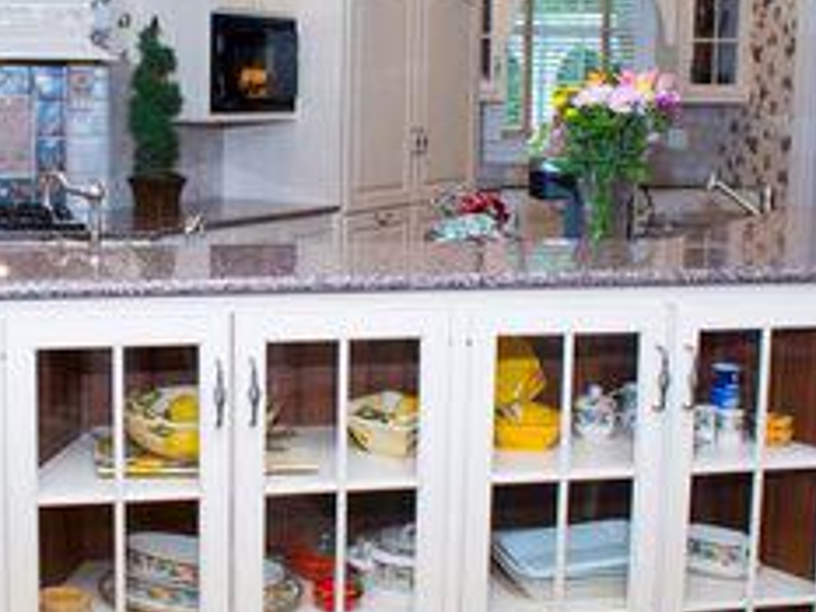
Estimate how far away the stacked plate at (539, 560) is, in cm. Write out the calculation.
Endpoints: (493, 567), (630, 553)
Physical span ≈ 25.6 cm
Span in the image = √((630 - 493)² + (567 - 553)²) = 138 px
Focal length ≈ 1490 px
Distance from the camera = focal length × physical span / span in the image = 1490 × 25.6 / 138 = 276.4 cm
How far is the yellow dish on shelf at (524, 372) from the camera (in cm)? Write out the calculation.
Endpoints: (520, 337), (520, 402)
Physical span ≈ 12.1 cm
Span in the image = 402 - 337 = 65 px
Distance from the camera = focal length × physical span / span in the image = 1490 × 12.1 / 65 = 277.4 cm
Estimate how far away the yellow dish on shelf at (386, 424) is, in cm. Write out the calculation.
Endpoints: (346, 424), (418, 424)
Physical span ≈ 13.0 cm
Span in the image = 418 - 346 = 72 px
Distance from the camera = focal length × physical span / span in the image = 1490 × 13.0 / 72 = 269.0 cm
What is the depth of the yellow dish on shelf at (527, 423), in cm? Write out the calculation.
Endpoints: (494, 426), (560, 426)
Physical span ≈ 12.3 cm
Span in the image = 560 - 494 = 66 px
Distance from the camera = focal length × physical span / span in the image = 1490 × 12.3 / 66 = 277.7 cm
